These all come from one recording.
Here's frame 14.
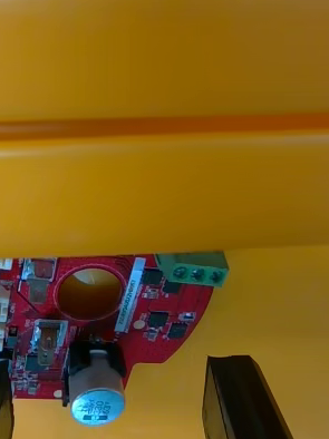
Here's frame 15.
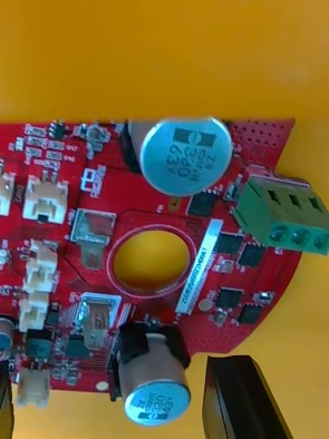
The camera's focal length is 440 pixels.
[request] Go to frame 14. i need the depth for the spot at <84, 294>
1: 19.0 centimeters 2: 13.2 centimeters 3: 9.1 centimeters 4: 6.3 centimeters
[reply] 2: 13.2 centimeters
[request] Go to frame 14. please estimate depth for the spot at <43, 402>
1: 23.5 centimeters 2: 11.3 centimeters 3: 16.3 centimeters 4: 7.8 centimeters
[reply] 3: 16.3 centimeters
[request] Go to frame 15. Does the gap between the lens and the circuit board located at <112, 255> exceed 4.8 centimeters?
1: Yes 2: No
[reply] 1: Yes
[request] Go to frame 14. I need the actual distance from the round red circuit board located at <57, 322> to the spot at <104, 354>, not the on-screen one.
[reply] 1.8 centimeters
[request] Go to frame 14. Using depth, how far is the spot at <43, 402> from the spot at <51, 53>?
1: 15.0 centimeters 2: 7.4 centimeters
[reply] 1: 15.0 centimeters
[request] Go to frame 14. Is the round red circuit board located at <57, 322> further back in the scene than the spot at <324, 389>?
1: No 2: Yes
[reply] 1: No
